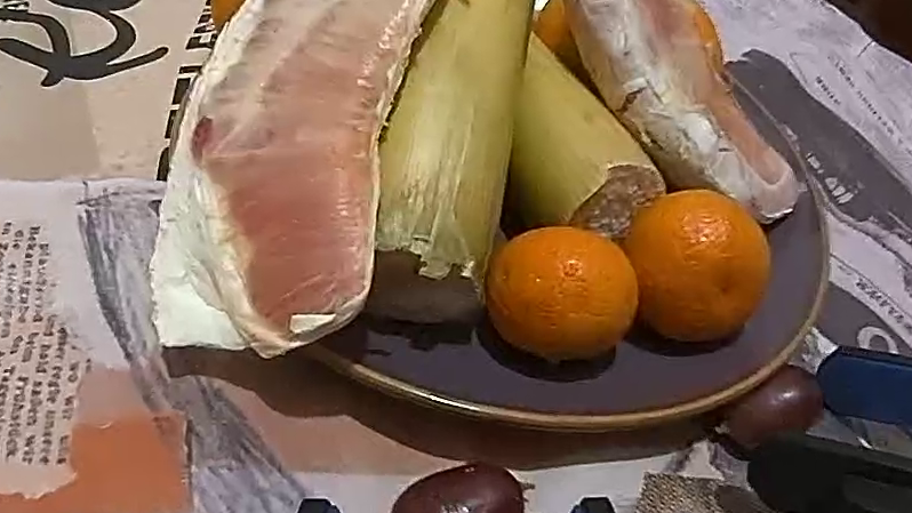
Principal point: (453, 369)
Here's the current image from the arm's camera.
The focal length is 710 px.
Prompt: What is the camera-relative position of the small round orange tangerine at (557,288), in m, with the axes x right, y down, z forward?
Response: (0.020, -0.011, 0.143)

